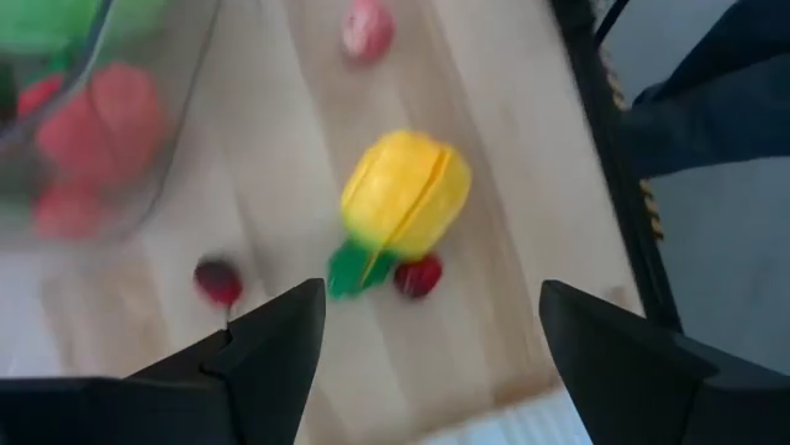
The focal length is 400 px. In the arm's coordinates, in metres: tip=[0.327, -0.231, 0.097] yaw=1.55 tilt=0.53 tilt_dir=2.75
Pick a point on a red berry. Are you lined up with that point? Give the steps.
Red berry: pixel (420, 275)
Going straight down, the gripper lands at: (382, 291)
Gap right in the image ≈ 0.015 m
Gap up in the image ≈ 0.007 m
Image right, in the arm's axes = (cos(yaw), sin(yaw)) = (cos(1.55), sin(1.55)) = (0.021, 1.000)
Image up, in the arm's axes = (-sin(yaw), cos(yaw)) = (-1.000, 0.021)
Move = gap right × image right + gap up × image up = 0.015 × (0.021, 1.000) + 0.007 × (-1.000, 0.021) = (-0.007, 0.015) m
New position = tip + move = (0.327, -0.231) + (-0.007, 0.015) = (0.320, -0.216) m
Distance to move = √((-0.007)² + 0.015²) = 0.017 m
Lined up (within 0.02 m)? 0.017 < 0.02, so yes
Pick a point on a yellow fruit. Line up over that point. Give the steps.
Yellow fruit: pixel (405, 194)
Going straight down, the gripper lands at: (382, 291)
Gap right in the image ≈ 0.001 m
Gap up in the image ≈ 0.037 m
Image right, in the arm's axes = (cos(yaw), sin(yaw)) = (cos(1.55), sin(1.55)) = (0.021, 1.000)
Image up, in the arm's axes = (-sin(yaw), cos(yaw)) = (-1.000, 0.021)
Move = gap right × image right + gap up × image up = 0.001 × (0.021, 1.000) + 0.037 × (-1.000, 0.021) = (-0.037, 0.002) m
New position = tip + move = (0.327, -0.231) + (-0.037, 0.002) = (0.290, -0.229) m
Distance to move = √((-0.037)² + 0.002²) = 0.037 m
Lined up before moving (within 0.02 m)? 0.037 ≥ 0.02, so no
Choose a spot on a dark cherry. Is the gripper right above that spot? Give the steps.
Dark cherry: pixel (217, 279)
Going straight down, the gripper lands at: (382, 291)
Gap right in the image ≈ -0.072 m
Gap up in the image ≈ 0.005 m
Image right, in the arm's axes = (cos(yaw), sin(yaw)) = (cos(1.55), sin(1.55)) = (0.021, 1.000)
Image up, in the arm's axes = (-sin(yaw), cos(yaw)) = (-1.000, 0.021)
Move = gap right × image right + gap up × image up = -0.072 × (0.021, 1.000) + 0.005 × (-1.000, 0.021) = (-0.007, -0.072) m
New position = tip + move = (0.327, -0.231) + (-0.007, -0.072) = (0.320, -0.303) m
Distance to move = √((-0.007)² + (-0.072)²) = 0.072 m
Lined up (within 0.02 m)? 0.072 ≥ 0.02, so no
